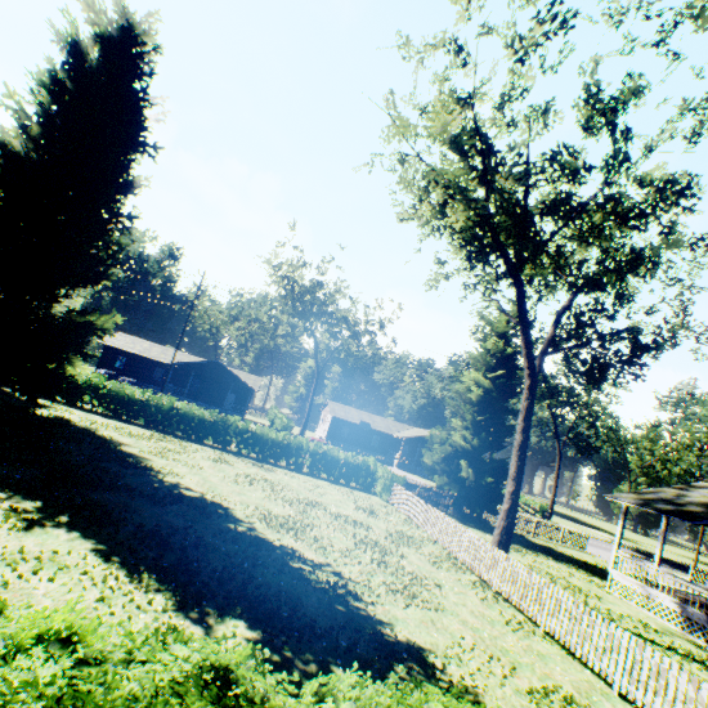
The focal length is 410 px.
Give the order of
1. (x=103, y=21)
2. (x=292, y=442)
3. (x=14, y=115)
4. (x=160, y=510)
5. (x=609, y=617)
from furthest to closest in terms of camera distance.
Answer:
(x=292, y=442), (x=103, y=21), (x=14, y=115), (x=609, y=617), (x=160, y=510)

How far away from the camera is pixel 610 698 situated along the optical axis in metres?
9.24

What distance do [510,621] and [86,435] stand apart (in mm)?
17978

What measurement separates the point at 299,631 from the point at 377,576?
16.3 ft

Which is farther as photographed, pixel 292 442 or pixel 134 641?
pixel 292 442

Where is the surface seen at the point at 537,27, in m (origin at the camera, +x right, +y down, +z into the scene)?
(6.01, -10.72, 14.25)

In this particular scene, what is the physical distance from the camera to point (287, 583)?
9.60 meters

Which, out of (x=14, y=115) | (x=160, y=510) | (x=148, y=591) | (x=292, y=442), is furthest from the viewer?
(x=292, y=442)

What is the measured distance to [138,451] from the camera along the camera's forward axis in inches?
717

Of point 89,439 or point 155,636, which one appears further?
point 89,439

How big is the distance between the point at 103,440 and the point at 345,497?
42.0 ft

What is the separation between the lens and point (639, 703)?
895cm

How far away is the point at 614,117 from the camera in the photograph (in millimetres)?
15211

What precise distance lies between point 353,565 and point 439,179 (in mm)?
15731

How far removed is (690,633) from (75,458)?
83.1ft

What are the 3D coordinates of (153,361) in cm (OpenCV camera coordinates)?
(-2693, 106, 5395)

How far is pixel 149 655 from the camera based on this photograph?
3.26 meters

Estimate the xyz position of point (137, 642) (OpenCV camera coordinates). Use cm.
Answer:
(-185, 247, 335)

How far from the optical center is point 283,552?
11.5 metres

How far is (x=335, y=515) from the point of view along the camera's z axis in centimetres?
1780

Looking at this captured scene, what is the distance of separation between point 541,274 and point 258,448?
2112cm

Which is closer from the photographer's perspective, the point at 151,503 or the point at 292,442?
the point at 151,503

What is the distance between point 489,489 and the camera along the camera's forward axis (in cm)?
3023
